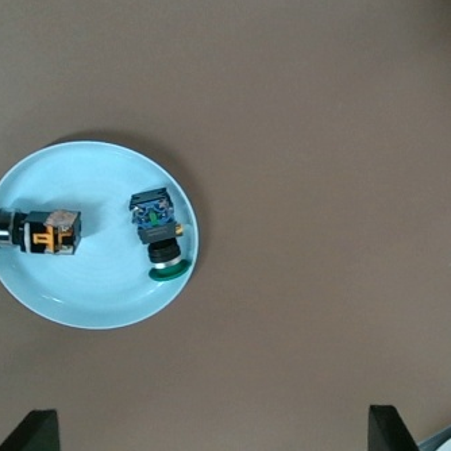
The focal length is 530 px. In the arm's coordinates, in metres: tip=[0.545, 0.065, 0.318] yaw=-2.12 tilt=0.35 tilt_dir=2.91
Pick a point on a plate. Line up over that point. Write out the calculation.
Plate: at (91, 284)
Where the gripper would land: (194, 140)
Gap right in the picture ≈ -0.109 m
Gap up in the picture ≈ -0.135 m
Picture right, in the arm's axes = (cos(yaw), sin(yaw)) = (cos(-2.12), sin(-2.12)) = (-0.522, -0.853)
Picture up, in the arm's axes = (-sin(yaw), cos(yaw)) = (0.853, -0.522)
Move = gap right · picture right + gap up · picture up = -0.109 · (-0.522, -0.853) + (-0.135) · (0.853, -0.522) = (-0.058, 0.163) m
Target = tip + move = (0.545, 0.065) + (-0.058, 0.163) = (0.487, 0.228) m
Length of the move = √((-0.058)² + 0.163²) = 0.173 m
Lined up already (within 0.02 m)? 0.173 ≥ 0.02, so no
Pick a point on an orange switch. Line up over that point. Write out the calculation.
Orange switch: at (39, 231)
Where the gripper would land: (194, 140)
Gap right in the picture ≈ -0.136 m
Gap up in the picture ≈ -0.061 m
Picture right, in the arm's axes = (cos(yaw), sin(yaw)) = (cos(-2.12), sin(-2.12)) = (-0.522, -0.853)
Picture up, in the arm's axes = (-sin(yaw), cos(yaw)) = (0.853, -0.522)
Move = gap right · picture right + gap up · picture up = -0.136 · (-0.522, -0.853) + (-0.061) · (0.853, -0.522) = (0.019, 0.148) m
Target = tip + move = (0.545, 0.065) + (0.019, 0.148) = (0.564, 0.213) m
Length of the move = √(0.019² + 0.148²) = 0.149 m
Lined up already (within 0.02 m)? 0.149 ≥ 0.02, so no
